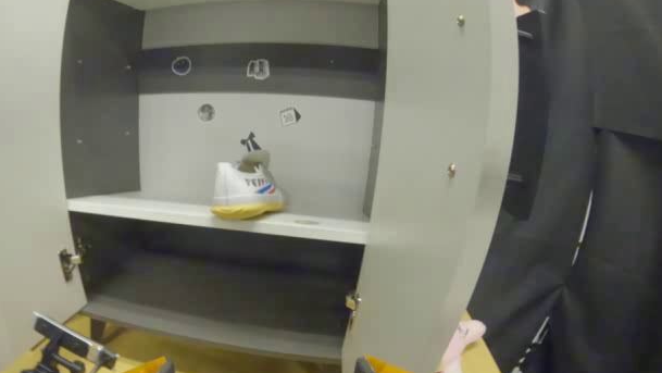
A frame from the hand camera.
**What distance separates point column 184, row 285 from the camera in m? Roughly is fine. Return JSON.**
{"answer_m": 0.59}

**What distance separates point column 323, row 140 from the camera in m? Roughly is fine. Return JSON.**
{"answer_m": 0.67}

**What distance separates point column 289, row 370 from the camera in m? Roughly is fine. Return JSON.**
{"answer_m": 0.55}

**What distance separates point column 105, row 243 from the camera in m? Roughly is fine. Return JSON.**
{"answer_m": 0.54}

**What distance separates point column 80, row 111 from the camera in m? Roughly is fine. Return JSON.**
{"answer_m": 0.45}

